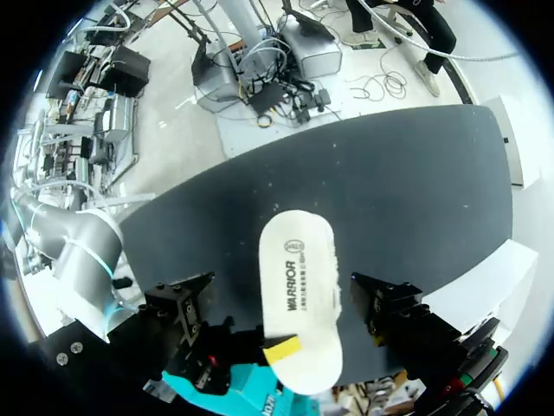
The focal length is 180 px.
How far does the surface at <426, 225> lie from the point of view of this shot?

It's roughly 255 millimetres from the lens.

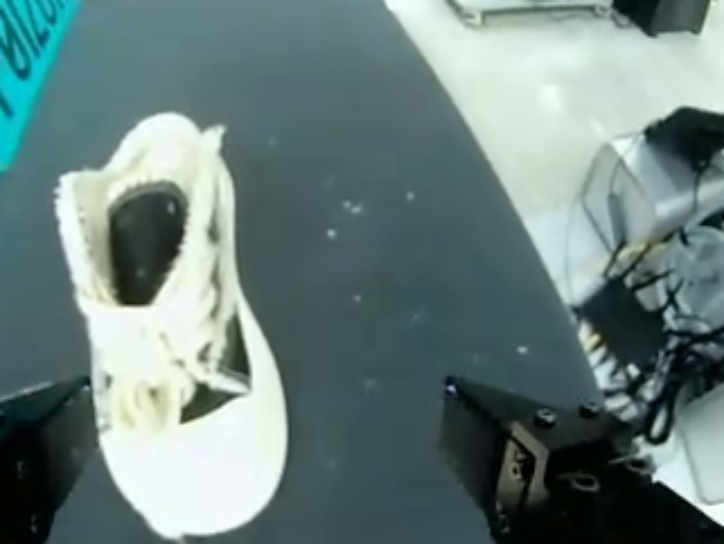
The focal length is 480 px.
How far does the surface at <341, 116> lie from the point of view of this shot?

It's roughly 362 millimetres from the lens.

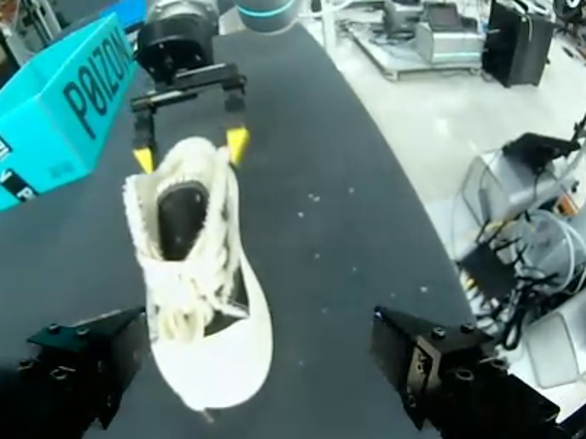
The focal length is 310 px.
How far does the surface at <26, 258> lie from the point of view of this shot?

It's roughly 316 millimetres from the lens.

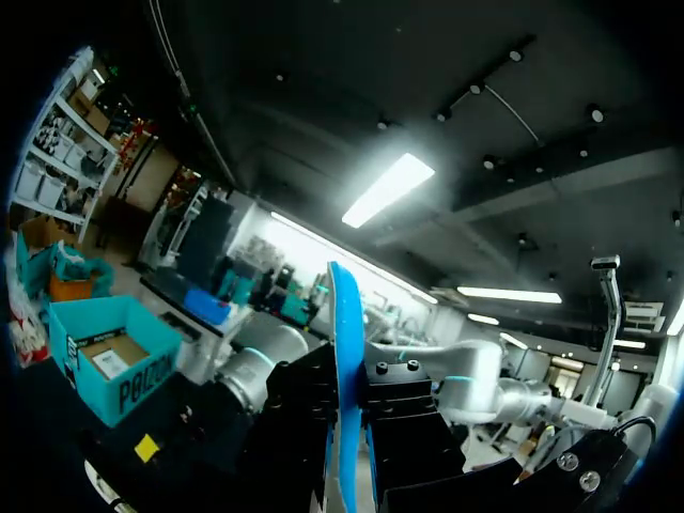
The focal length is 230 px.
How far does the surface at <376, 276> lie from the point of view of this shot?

It's roughly 5210 millimetres from the lens.

